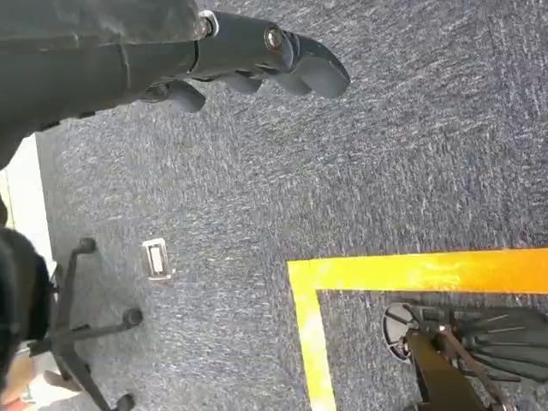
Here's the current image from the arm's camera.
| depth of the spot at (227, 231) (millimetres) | 796 |
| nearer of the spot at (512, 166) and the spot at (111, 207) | spot at (512, 166) |
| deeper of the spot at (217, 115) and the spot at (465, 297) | spot at (217, 115) |
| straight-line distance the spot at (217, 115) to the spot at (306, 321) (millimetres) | 455 |
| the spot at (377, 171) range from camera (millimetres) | 582 |
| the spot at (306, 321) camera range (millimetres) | 695 |
